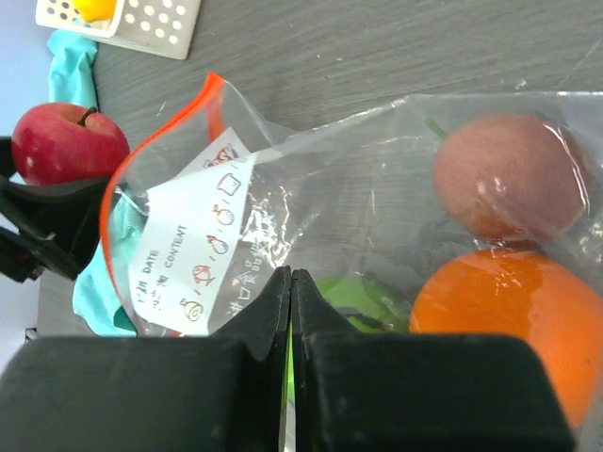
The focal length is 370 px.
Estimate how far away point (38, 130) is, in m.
0.255
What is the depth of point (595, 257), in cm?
17.1
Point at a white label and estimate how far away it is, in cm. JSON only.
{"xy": [179, 266], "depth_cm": 19.3}
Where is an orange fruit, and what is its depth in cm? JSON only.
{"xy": [518, 294], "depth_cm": 14.0}
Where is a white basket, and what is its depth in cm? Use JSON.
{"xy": [157, 27], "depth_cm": 36.6}
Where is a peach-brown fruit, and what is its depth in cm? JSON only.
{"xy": [512, 178], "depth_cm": 15.5}
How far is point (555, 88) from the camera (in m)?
0.184
